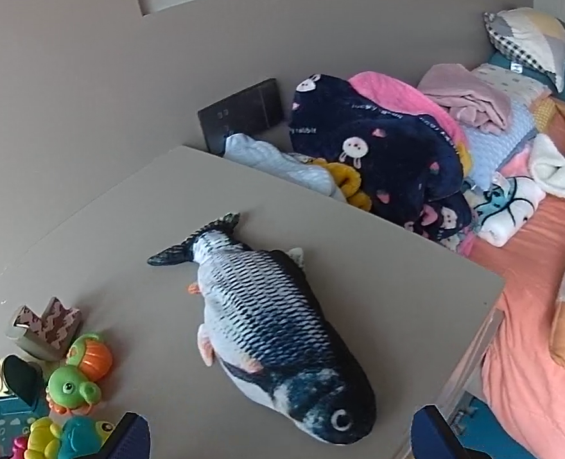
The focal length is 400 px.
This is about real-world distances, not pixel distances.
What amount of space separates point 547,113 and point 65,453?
5.109 feet

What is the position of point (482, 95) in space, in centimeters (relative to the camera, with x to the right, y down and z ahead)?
(40.3, -29.5, 70.8)

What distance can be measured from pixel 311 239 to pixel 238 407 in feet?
0.596

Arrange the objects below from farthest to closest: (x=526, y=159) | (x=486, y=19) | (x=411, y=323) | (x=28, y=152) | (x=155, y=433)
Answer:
(x=486, y=19), (x=526, y=159), (x=28, y=152), (x=411, y=323), (x=155, y=433)

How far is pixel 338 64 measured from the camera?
2.619 ft

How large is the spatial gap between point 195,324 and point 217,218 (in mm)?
144

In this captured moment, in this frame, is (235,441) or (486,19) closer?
(235,441)

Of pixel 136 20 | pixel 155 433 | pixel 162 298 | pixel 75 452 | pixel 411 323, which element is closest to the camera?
pixel 75 452

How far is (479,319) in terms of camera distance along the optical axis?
0.933 ft

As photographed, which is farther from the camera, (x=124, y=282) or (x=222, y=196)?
(x=222, y=196)

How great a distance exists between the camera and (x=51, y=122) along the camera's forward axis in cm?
43.2

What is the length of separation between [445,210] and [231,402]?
17.96 inches

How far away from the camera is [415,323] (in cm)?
29.1

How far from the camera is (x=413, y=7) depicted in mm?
926

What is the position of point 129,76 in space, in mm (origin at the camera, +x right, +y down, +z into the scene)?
(-207, -221, 491)

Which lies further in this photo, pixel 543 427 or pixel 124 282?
pixel 543 427

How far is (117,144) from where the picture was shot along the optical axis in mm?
518

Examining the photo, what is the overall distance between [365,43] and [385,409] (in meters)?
0.829

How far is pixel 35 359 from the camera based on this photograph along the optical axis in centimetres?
31.2

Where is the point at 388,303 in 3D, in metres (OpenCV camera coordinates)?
(0.086, 0.059, 0.309)

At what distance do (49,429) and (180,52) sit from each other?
1.683 feet

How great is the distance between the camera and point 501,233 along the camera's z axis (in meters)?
0.685

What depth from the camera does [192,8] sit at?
0.513 m
